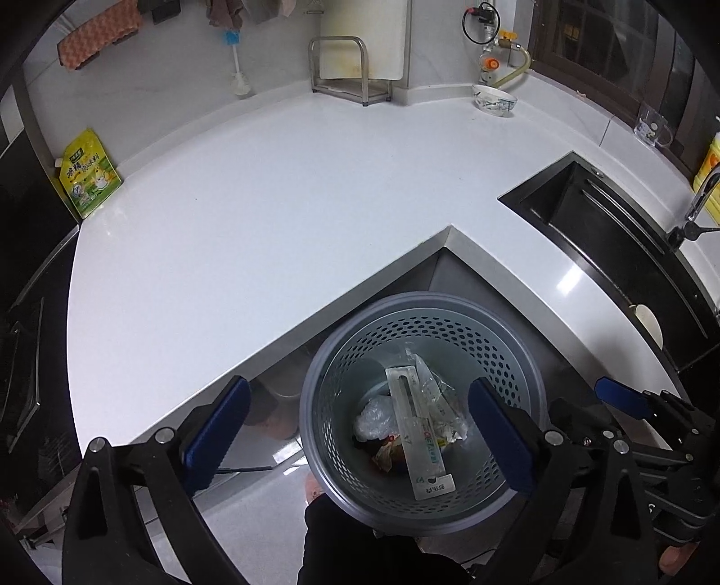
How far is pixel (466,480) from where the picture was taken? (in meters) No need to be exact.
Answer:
around 0.28m
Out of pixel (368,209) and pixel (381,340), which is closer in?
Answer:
pixel (368,209)
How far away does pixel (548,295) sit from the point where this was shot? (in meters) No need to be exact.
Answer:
around 0.23m
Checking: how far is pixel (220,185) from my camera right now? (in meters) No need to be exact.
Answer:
around 0.34m
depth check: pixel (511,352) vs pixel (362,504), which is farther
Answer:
pixel (511,352)
